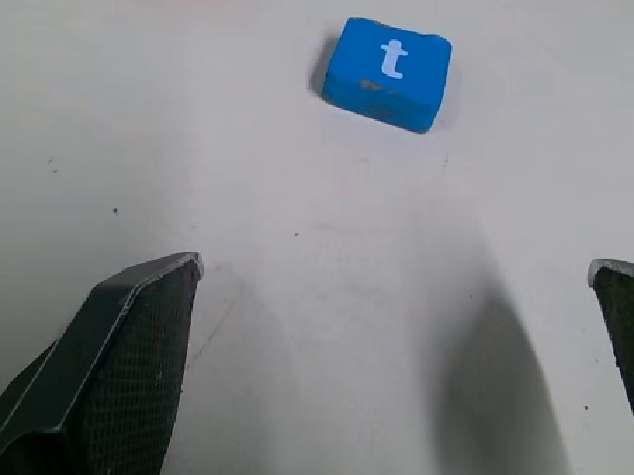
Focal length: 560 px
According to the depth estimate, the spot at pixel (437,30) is 17.8 centimeters from the camera.
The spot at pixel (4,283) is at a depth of 10.1 centimeters.
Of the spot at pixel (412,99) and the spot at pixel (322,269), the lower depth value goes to the spot at pixel (322,269).
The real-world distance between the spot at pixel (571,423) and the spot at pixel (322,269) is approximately 5.6 centimeters.
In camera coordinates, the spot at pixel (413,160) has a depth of 14.2 centimeters.
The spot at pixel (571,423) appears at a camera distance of 10.6 centimeters.
